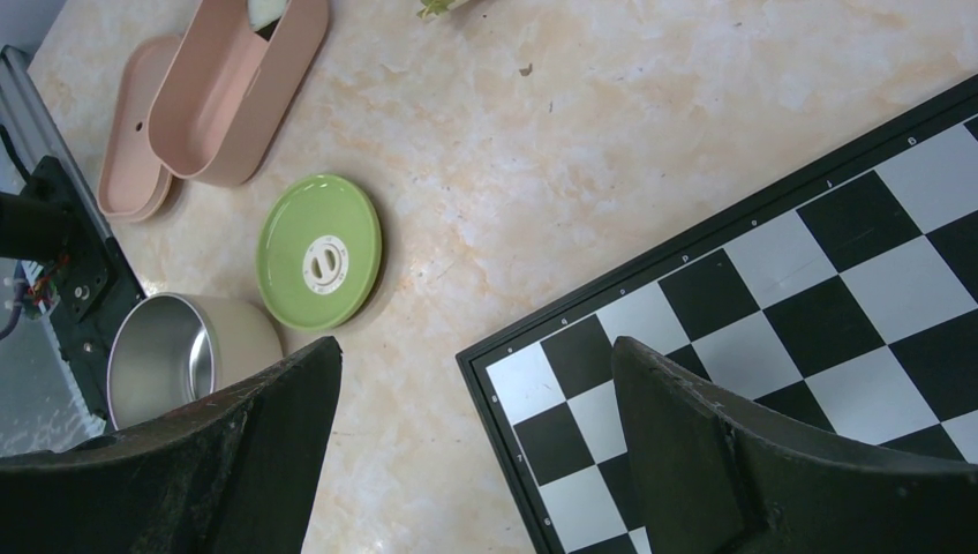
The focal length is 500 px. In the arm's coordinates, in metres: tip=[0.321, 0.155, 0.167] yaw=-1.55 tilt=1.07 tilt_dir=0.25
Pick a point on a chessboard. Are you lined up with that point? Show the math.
Chessboard: at (806, 297)
Going straight down, the gripper lands at: (576, 354)
Offset right in the picture ≈ 0.109 m
Offset up in the picture ≈ 0.026 m
Picture right, in the arm's axes = (cos(yaw), sin(yaw)) = (cos(-1.55), sin(-1.55)) = (0.021, -1.000)
Picture up, in the arm's axes = (-sin(yaw), cos(yaw)) = (1.000, 0.021)
Move = offset right · picture right + offset up · picture up = 0.109 · (0.021, -1.000) + 0.026 · (1.000, 0.021) = (0.028, -0.108) m
New position = tip + move = (0.321, 0.155) + (0.028, -0.108) = (0.349, 0.047) m
Distance to move = √(0.028² + (-0.108)²) = 0.112 m
Lined up (within 0.02 m)? 0.112 ≥ 0.02, so no
